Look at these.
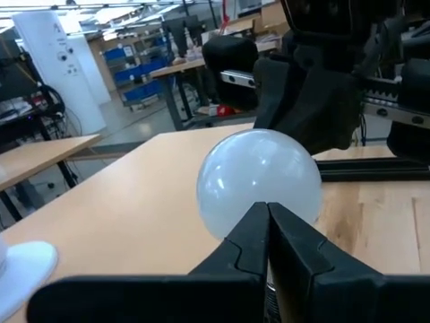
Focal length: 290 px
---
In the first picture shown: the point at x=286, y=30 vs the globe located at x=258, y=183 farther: point at x=286, y=30
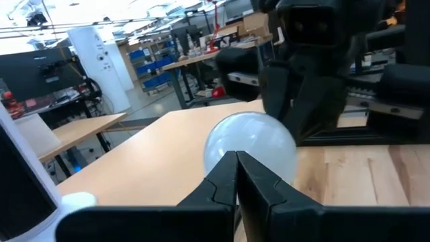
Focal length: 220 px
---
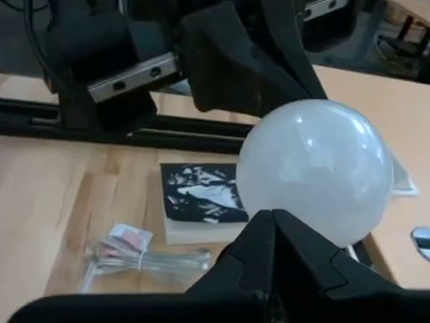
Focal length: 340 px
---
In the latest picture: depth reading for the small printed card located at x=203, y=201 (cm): 45
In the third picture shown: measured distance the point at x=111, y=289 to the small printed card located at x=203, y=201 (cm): 15
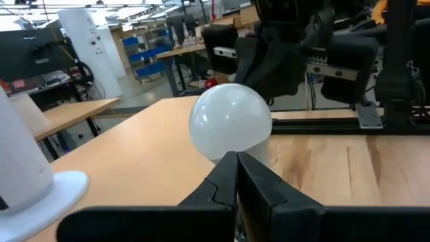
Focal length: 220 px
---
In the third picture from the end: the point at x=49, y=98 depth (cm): 212
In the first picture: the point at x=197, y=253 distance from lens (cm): 54
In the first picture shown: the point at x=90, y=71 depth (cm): 553
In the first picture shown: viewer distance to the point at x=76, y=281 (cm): 3
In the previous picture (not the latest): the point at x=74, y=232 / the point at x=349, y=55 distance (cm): 356
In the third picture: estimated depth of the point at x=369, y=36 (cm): 330
